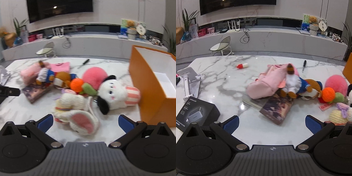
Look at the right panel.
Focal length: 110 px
Camera-to-pink pompom @ <336, 82> range?
10.3 inches
What distance is the screwdriver @ <304, 65> from the camera at?
16.7 inches
I'm wondering how far the pink pouch @ <266, 84> is from the small red-capped bottle @ <242, 66>.
9.2 inches
Is it more than 6 inches from the camera to the black carton @ <195, 113>? (yes/no)
yes
